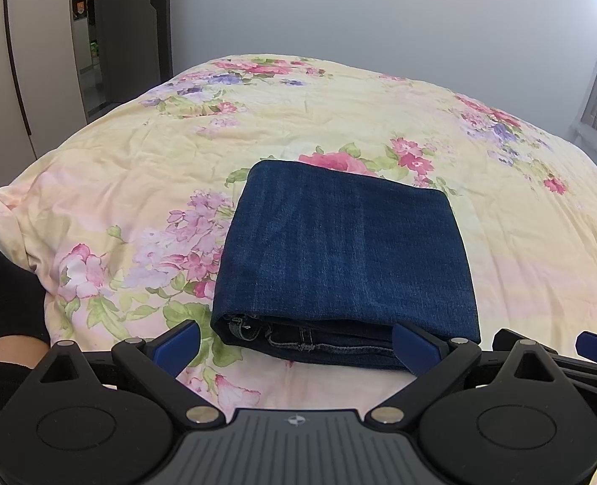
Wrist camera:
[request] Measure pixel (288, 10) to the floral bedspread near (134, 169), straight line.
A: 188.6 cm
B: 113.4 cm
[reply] A: 188.6 cm
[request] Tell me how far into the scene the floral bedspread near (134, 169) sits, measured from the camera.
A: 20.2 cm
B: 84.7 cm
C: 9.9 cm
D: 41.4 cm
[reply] D: 41.4 cm
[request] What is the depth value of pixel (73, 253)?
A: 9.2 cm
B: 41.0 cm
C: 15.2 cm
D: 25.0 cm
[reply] D: 25.0 cm
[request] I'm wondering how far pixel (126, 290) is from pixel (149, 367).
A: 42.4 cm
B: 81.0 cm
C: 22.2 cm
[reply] C: 22.2 cm
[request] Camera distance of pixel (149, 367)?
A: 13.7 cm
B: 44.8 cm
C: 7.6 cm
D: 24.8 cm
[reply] C: 7.6 cm
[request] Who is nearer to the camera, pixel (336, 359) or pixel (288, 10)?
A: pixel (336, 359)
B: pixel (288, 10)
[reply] A: pixel (336, 359)
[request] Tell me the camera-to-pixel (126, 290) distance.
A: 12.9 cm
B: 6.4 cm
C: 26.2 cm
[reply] C: 26.2 cm
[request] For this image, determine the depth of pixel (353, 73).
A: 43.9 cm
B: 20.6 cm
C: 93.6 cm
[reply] C: 93.6 cm
